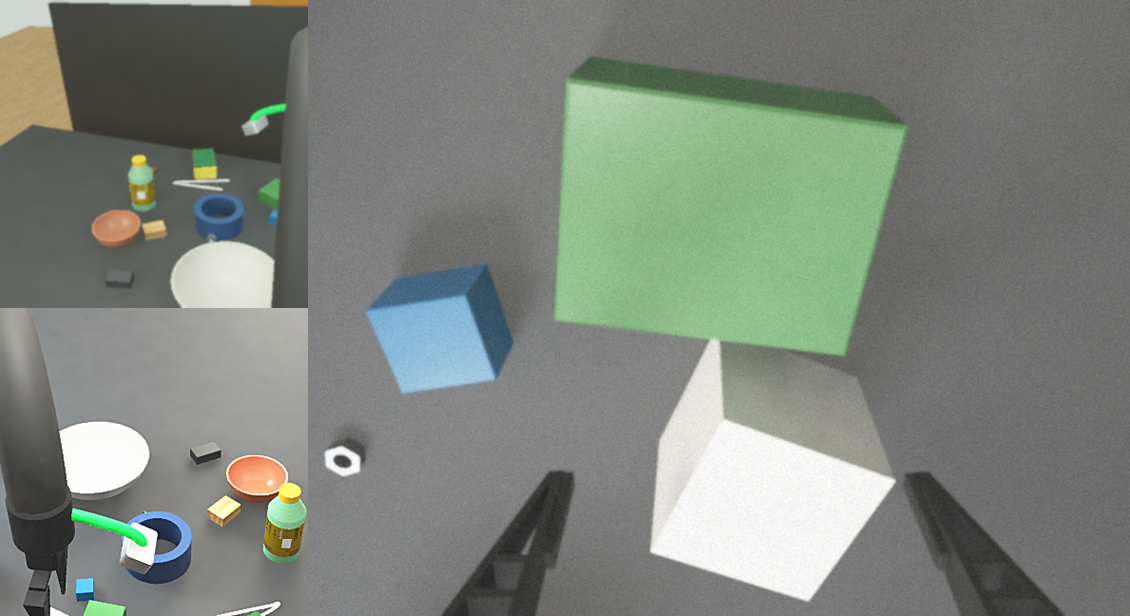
Input: If you measured straight from the cube at <767, 468> to the block at <719, 205> with a ruler, what would you get? Reply in plain English.
Output: In the real scene, the cube at <767, 468> and the block at <719, 205> are separated by 0.063 metres, point to point.
Input: distance from camera to the block at <719, 205>? Reply in plain English.
Output: The depth of the block at <719, 205> is 0.142 metres.
Input: Estimate depth: the nut at <345, 462>. Reply in plain English.
Output: Along the camera's viewing axis, the nut at <345, 462> is 0.209 metres out.
Input: What distance separates pixel <308, 218> from the nut at <345, 462>? Reply in plain English.
Output: The estimated distance from the nut at <345, 462> to pixel <308, 218> is 0.080 metres.
Input: Q: distance between pixel <886, 607> and pixel <846, 281>? Reply in plain English.
Output: The direct distance between pixel <886, 607> and pixel <846, 281> works out to 0.152 metres.
Input: How far is the cube at <767, 468> from where the picture was taken? Reply in plain English.
Output: From where the picture was taken, the cube at <767, 468> is about 0.160 metres away.
Input: Depth difference? pixel <308, 218> vs. pixel <846, 281>. Reply in plain English.
Output: Behind pixel <846, 281>, at a greater camera distance, sits pixel <308, 218>, by 0.025 metres.
